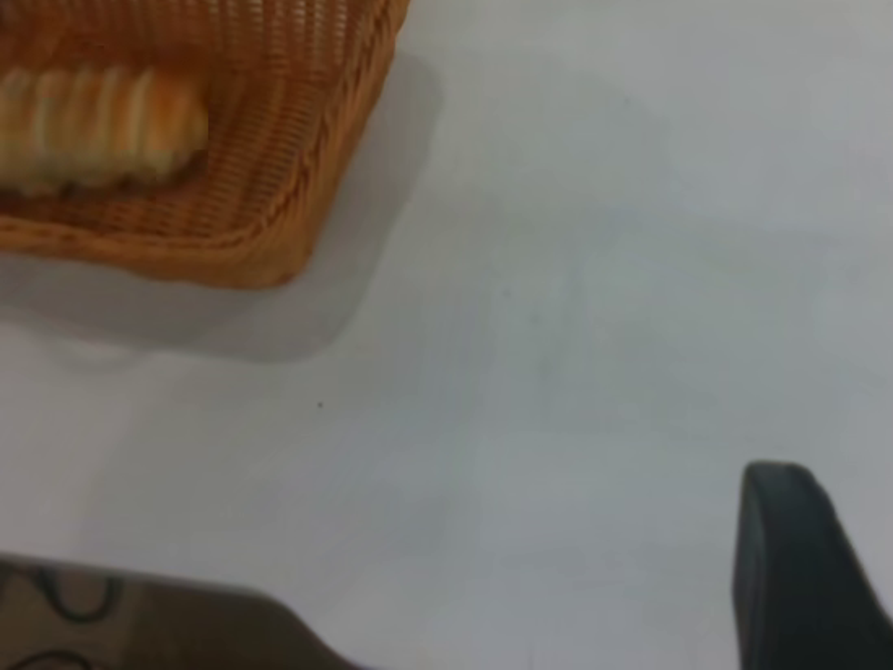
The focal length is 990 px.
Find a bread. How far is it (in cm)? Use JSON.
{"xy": [88, 126], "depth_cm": 46.7}
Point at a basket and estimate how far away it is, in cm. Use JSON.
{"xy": [295, 4], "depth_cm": 51.6}
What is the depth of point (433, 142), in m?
0.53
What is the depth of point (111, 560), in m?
0.42
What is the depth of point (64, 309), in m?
0.49
